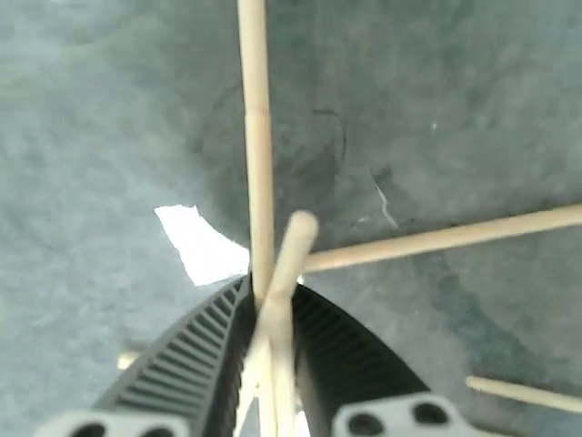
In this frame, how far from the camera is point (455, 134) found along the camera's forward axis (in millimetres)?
120

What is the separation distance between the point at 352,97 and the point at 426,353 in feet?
0.333

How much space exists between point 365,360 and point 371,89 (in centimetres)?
7.1

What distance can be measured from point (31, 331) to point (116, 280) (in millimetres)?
40

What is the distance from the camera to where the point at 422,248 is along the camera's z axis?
134 millimetres

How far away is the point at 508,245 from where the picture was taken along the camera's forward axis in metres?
0.137

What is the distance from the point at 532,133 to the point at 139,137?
11.4 cm

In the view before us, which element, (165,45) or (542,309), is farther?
(542,309)

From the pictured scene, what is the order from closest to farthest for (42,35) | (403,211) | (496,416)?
(42,35) → (403,211) → (496,416)

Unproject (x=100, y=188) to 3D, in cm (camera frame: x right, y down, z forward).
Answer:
(-5.7, -0.9, 12.3)

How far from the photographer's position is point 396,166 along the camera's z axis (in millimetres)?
124

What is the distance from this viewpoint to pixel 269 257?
4.79 inches

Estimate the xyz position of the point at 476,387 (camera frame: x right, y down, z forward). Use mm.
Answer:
(74, 67, 164)

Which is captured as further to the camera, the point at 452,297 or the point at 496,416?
the point at 496,416

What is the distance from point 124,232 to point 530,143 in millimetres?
127

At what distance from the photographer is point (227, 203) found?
12.7 cm

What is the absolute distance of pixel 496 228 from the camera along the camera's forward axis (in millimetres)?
132

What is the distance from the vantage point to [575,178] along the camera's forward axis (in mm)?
127

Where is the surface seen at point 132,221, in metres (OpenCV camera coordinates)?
(-0.049, 0.001, 0.129)

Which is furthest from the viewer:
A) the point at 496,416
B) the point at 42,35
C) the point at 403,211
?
the point at 496,416

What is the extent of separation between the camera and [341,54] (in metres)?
0.109

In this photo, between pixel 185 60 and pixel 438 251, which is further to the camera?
pixel 438 251

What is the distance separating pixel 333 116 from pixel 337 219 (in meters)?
0.033
